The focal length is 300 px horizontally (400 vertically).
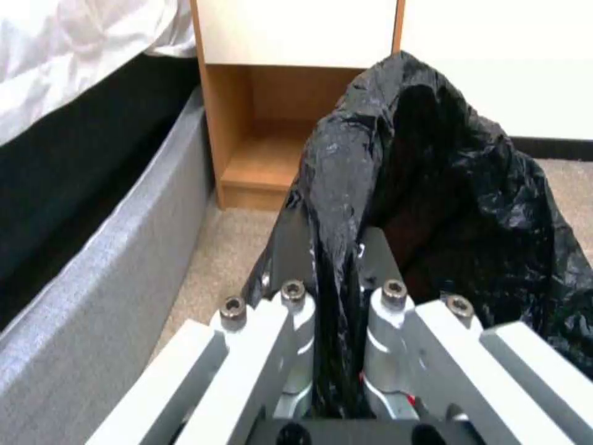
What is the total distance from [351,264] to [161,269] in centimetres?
49.4

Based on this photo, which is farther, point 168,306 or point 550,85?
point 550,85

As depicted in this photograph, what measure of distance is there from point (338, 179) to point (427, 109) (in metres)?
0.079

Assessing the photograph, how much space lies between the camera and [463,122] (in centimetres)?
17.5

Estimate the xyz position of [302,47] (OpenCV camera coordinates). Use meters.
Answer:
(0.012, -0.247, 0.569)

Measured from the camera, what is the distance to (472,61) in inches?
32.08

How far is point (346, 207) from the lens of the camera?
0.113 meters

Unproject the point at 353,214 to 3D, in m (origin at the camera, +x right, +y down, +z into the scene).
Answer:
(0.021, -0.002, 0.112)

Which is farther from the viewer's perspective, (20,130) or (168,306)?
(168,306)

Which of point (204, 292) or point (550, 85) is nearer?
point (204, 292)

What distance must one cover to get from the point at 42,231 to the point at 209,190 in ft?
1.419

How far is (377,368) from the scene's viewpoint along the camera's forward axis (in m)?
0.093

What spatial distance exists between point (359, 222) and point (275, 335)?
0.162 feet

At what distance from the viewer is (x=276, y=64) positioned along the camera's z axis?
591 millimetres

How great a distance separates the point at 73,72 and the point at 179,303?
34.4 cm

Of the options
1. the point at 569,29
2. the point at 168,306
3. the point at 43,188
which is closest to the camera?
the point at 43,188

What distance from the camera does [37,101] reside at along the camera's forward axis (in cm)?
32.0

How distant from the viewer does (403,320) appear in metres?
0.087

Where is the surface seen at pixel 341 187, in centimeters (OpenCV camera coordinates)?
(1.8, -1.0, 11.7)

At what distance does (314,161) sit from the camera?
4.98 inches

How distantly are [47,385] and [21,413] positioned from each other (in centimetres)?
2.6

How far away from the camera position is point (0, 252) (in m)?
0.308

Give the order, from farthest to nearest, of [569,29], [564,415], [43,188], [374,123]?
[569,29] → [43,188] → [374,123] → [564,415]
